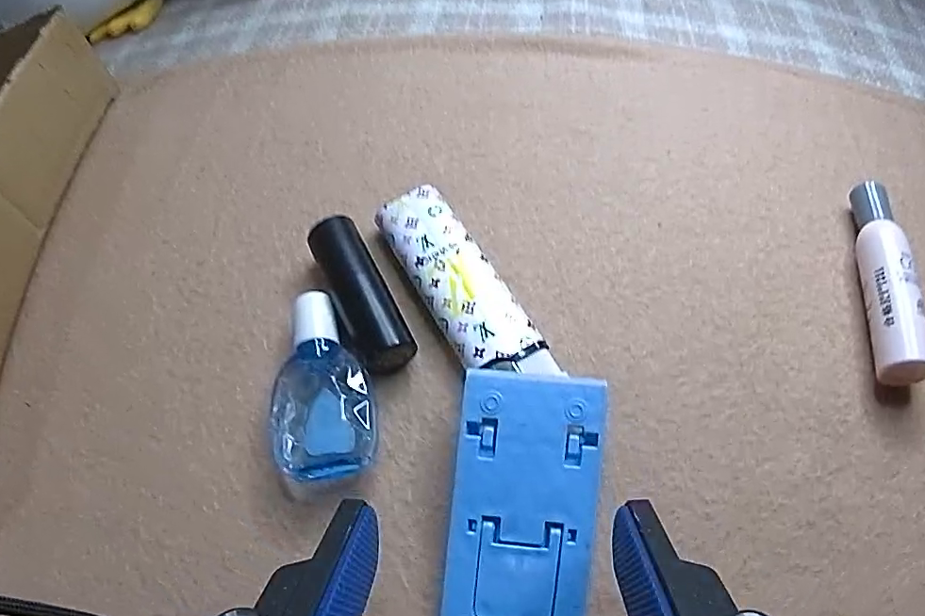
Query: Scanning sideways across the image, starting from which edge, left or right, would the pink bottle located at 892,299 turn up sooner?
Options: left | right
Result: right
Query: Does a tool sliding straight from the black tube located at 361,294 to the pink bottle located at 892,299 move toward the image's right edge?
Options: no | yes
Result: yes
